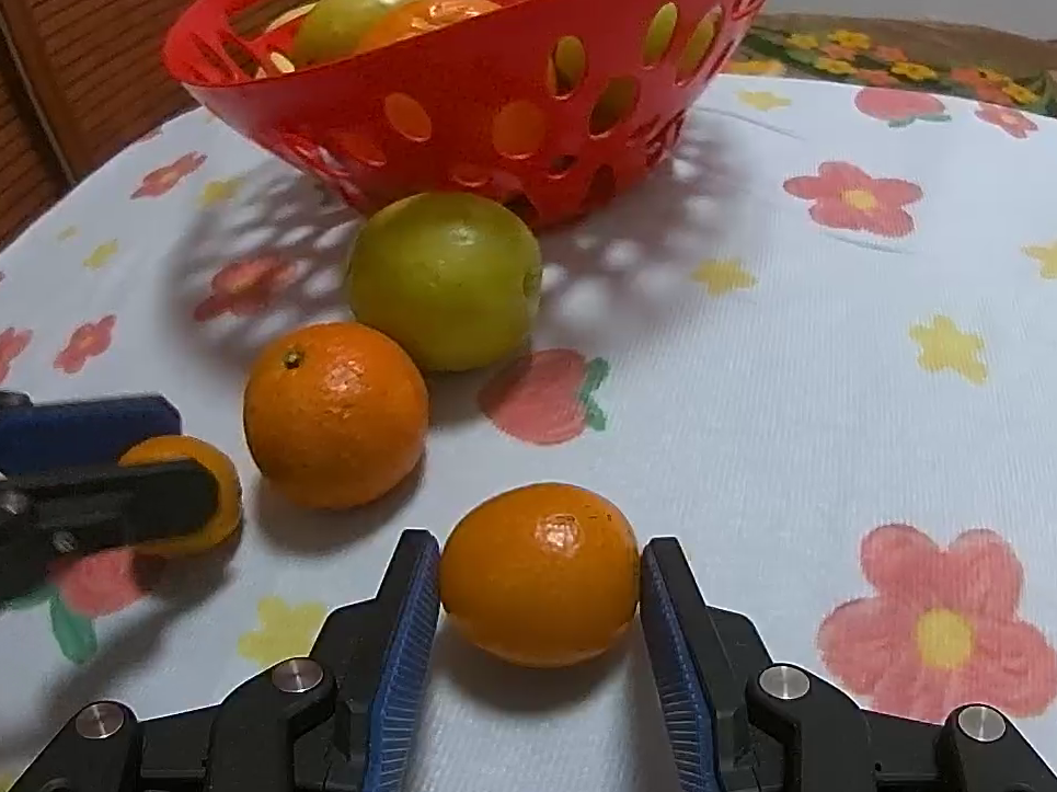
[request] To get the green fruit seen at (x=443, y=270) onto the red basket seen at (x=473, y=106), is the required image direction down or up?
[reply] Up
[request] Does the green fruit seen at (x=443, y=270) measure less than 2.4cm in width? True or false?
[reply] False
